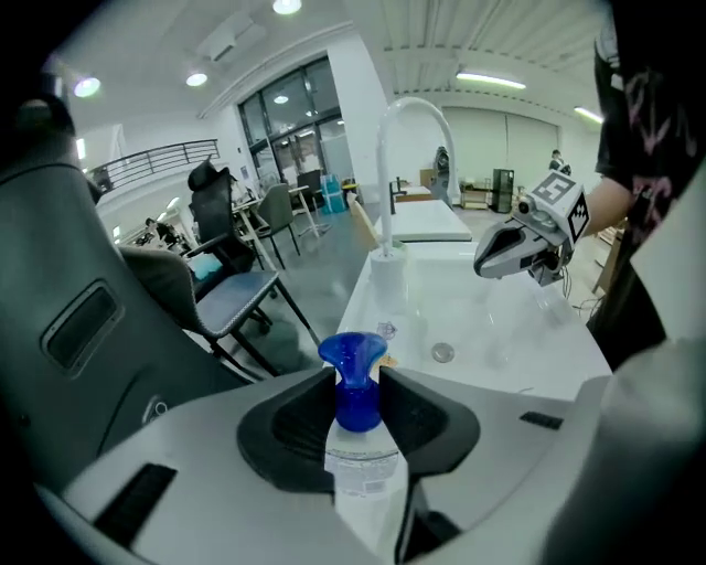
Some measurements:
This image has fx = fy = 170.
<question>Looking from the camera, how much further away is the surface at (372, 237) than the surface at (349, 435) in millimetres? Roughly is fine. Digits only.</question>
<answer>151</answer>
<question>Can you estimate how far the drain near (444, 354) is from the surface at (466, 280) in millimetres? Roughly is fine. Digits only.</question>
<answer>218</answer>
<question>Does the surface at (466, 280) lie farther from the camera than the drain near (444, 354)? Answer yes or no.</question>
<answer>yes</answer>
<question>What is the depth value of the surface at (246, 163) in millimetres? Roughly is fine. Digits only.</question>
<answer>4017</answer>
